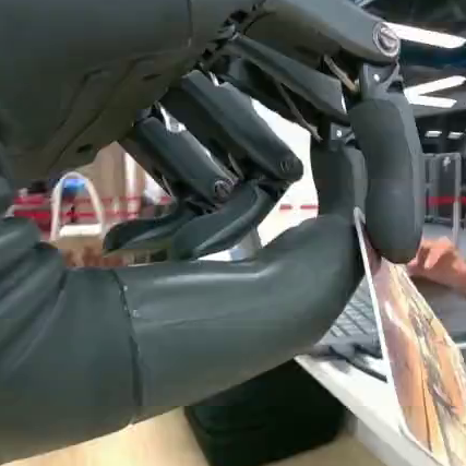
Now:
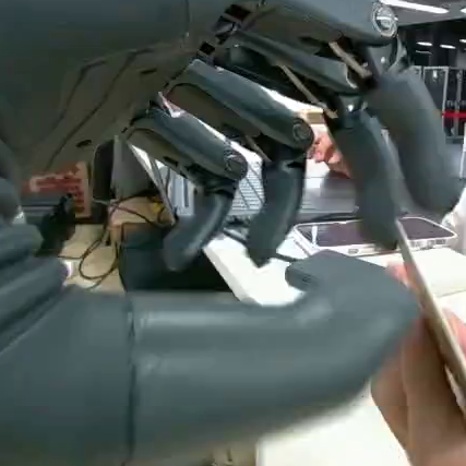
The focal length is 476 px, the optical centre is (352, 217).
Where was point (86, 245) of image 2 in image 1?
hidden
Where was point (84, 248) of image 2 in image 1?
hidden
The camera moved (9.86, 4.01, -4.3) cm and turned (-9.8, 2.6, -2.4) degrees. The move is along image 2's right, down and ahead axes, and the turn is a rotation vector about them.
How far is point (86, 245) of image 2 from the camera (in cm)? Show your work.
Same point in image 1: hidden, so can't triangulate
Depth by eye ~ 133.8 cm
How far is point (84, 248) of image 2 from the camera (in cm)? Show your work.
Same point in image 1: hidden, so can't triangulate
Depth by eye ~ 131.8 cm
